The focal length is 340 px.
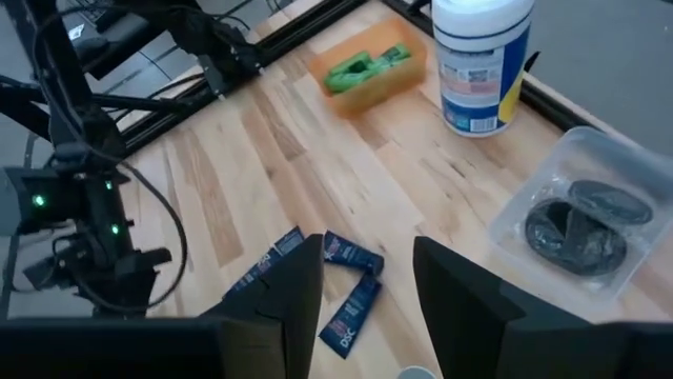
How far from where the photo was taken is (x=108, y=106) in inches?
27.23

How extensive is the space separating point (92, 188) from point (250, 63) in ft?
1.468

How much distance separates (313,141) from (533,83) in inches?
14.35

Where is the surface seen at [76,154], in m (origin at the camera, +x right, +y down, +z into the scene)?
(-0.321, -0.046, 0.417)

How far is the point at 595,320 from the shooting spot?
35.7 cm

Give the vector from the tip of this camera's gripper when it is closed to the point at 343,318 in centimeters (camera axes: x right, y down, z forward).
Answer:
(-0.2, 14.2, 32.2)

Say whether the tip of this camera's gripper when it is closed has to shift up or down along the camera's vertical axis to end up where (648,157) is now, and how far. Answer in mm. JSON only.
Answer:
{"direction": "up", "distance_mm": 55}

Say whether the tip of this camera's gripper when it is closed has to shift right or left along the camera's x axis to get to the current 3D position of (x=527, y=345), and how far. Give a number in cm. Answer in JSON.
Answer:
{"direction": "right", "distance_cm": 1.9}

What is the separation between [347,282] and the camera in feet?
1.539

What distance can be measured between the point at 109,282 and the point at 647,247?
59.0 cm

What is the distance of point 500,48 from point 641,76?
5.076 feet

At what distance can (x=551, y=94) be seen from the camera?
0.501m

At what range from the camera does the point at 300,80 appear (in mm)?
721

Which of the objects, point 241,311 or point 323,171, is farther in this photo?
point 323,171

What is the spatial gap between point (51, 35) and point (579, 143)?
2.148 feet

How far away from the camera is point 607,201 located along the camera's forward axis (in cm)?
36.0

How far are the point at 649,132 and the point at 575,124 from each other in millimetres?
1224

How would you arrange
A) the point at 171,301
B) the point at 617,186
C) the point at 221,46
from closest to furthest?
the point at 617,186 < the point at 171,301 < the point at 221,46

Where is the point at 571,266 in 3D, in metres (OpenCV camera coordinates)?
(0.264, 0.085, 0.380)

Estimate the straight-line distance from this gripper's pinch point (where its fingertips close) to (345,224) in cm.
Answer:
40.6

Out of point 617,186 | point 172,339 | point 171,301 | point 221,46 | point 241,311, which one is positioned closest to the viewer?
point 172,339

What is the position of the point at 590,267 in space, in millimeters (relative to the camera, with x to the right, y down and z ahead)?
(278, 84, 370)

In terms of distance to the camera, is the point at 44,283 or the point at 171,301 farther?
the point at 171,301

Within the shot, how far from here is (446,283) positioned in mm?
80

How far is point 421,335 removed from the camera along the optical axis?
0.407 m

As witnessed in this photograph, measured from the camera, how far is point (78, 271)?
0.401 meters
